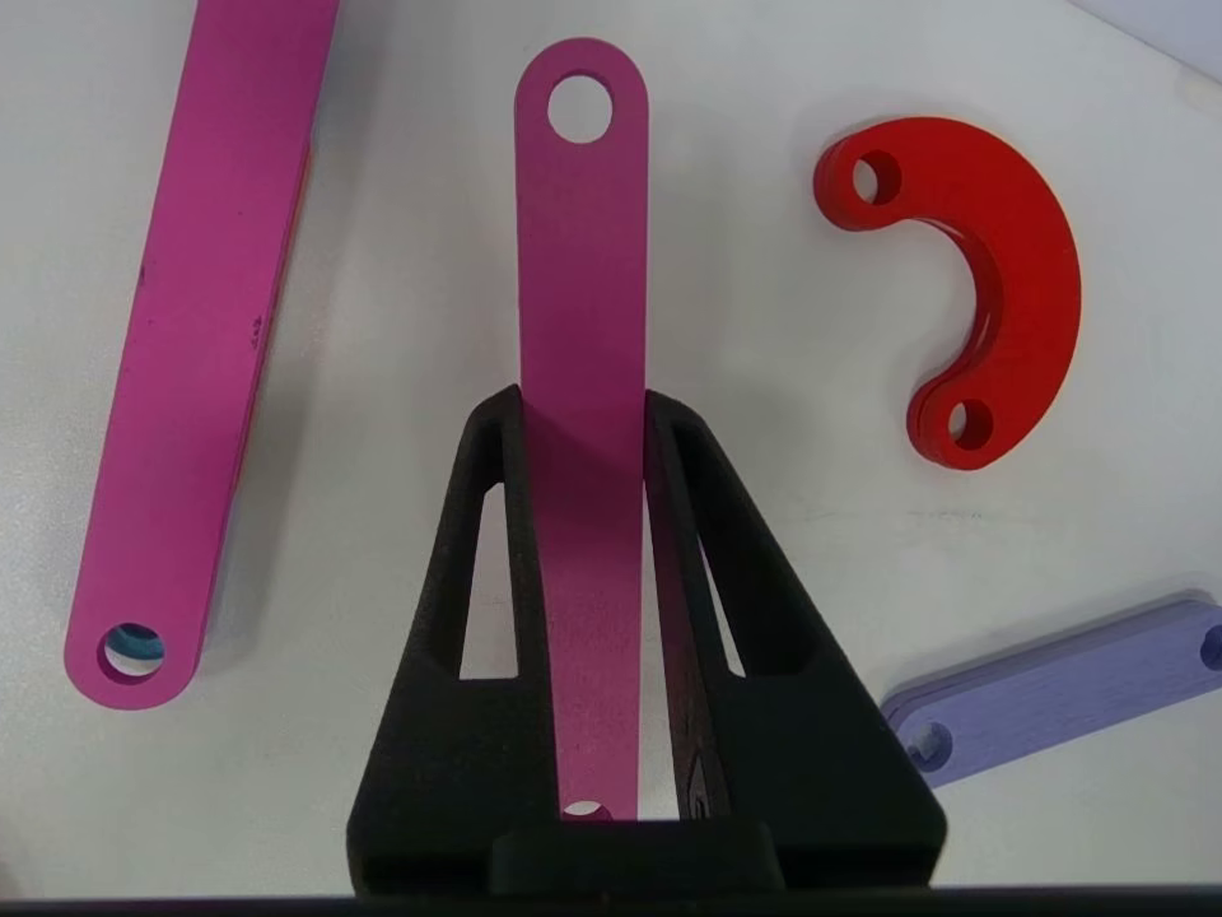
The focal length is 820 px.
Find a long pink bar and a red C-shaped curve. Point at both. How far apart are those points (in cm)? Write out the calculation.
Long pink bar: at (259, 42), depth ≈ 12.5 cm
Red C-shaped curve: at (960, 182), depth ≈ 15.4 cm
Gap in the image plane ≈ 12.4 cm
Depth gap = 15.4 − 12.5 = 2.9 cm
Straight-line distance = √(gap in the image plane² + depth gap²) = √(12.4² + 2.9²) = 12.7 cm
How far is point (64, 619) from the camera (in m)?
0.136
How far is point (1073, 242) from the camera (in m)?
0.172
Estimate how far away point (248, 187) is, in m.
0.126
